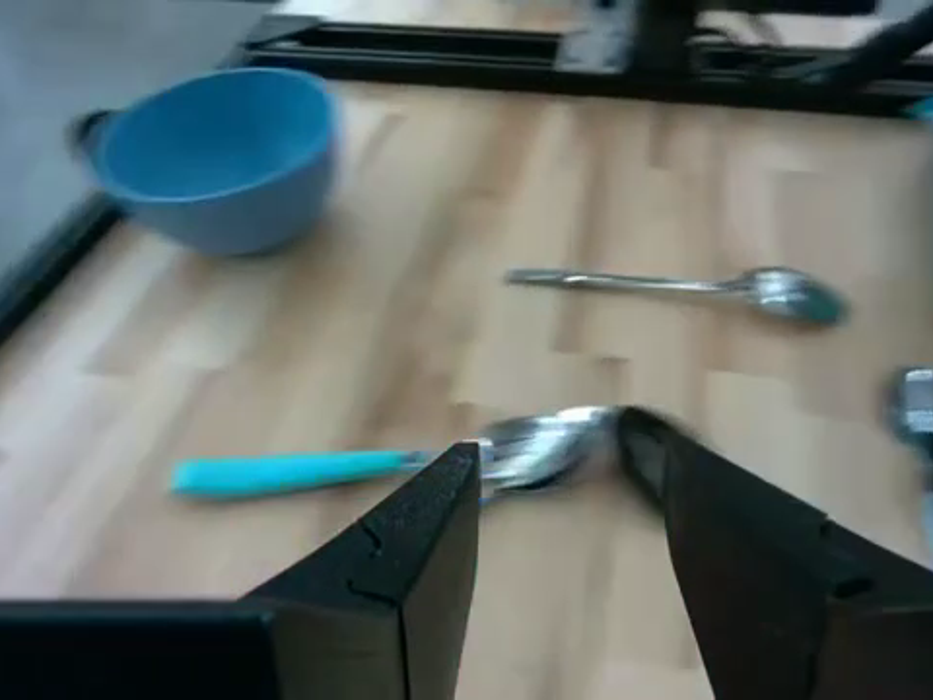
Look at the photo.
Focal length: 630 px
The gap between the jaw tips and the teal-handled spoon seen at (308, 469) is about 8.9 inches.
